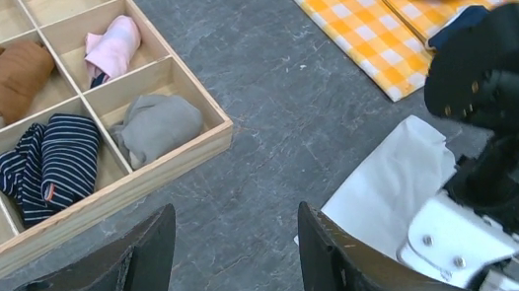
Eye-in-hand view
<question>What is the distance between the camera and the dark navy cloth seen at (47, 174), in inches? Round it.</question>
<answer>14</answer>
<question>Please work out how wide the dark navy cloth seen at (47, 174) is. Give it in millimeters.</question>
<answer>99</answer>
